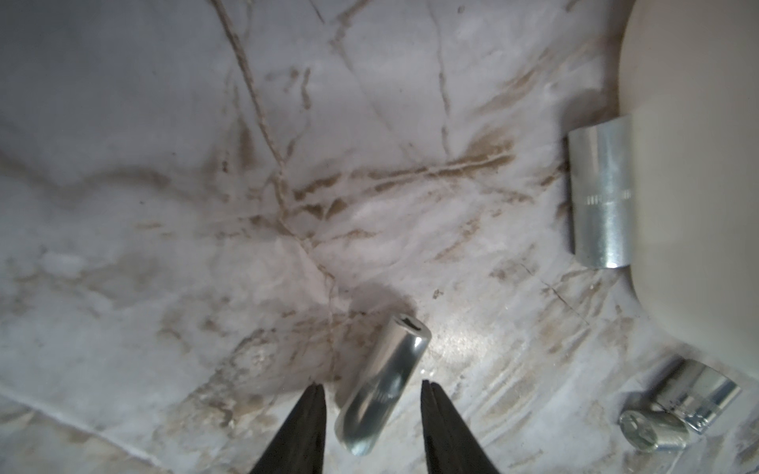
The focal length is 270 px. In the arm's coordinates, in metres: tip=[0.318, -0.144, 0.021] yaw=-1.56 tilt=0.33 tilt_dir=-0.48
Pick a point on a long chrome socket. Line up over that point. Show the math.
Long chrome socket: pixel (381, 381)
Where the gripper would land: (375, 397)
Offset right in the picture ≈ 0.002 m
Offset up in the picture ≈ 0.007 m
Picture right, in the arm's axes = (cos(yaw), sin(yaw)) = (cos(-1.56), sin(-1.56)) = (0.011, -1.000)
Picture up, in the arm's axes = (-sin(yaw), cos(yaw)) = (1.000, 0.011)
Move = offset right · picture right + offset up · picture up = 0.002 · (0.011, -1.000) + 0.007 · (1.000, 0.011) = (0.007, -0.002) m
Goal = tip + move = (0.318, -0.144) + (0.007, -0.002) = (0.325, -0.146) m
Distance to move = √(0.007² + (-0.002)²) = 0.007 m
Lined up already (within 0.02 m)? 0.007 < 0.02, so yes
